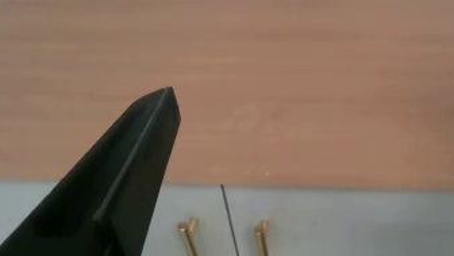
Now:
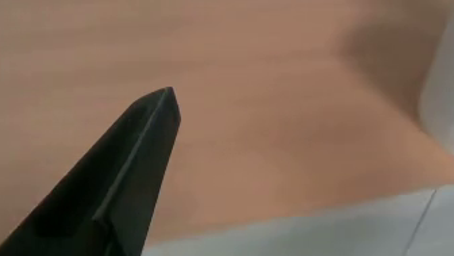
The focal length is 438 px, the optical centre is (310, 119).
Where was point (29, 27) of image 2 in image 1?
out of view
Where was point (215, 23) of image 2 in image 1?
[363, 5]
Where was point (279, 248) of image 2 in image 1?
[402, 235]
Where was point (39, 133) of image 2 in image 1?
[183, 72]
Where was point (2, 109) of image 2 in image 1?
[156, 50]
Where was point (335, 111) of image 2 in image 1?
out of view
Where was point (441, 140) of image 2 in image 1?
out of view
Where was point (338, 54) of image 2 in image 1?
out of view
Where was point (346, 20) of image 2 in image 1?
out of view
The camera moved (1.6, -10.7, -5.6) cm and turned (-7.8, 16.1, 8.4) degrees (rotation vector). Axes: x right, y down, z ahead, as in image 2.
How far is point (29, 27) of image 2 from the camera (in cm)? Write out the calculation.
Match in image 1: out of view, so can't triangulate
Depth ≈ 63.9 cm
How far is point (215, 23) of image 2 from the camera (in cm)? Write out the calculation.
Match in image 1: (363, 5)
Lens distortion: small
With the camera's turn undone = (363, 5) rotated by (7.8, -16.1, -8.4) degrees = (216, -61)
Parallax in y = -61 − 23 = -84 px
Pixels from centre = -61 − 119 = -180 px
Depth = (focal length × move down − pixels from centre × move ahead) / parallax = (438 × (-10.7) − (-180) × (-5.6)) / (-84) = (-4686.6 − 1008) / (-84) = -5694.6 / (-84) = 67.8 cm
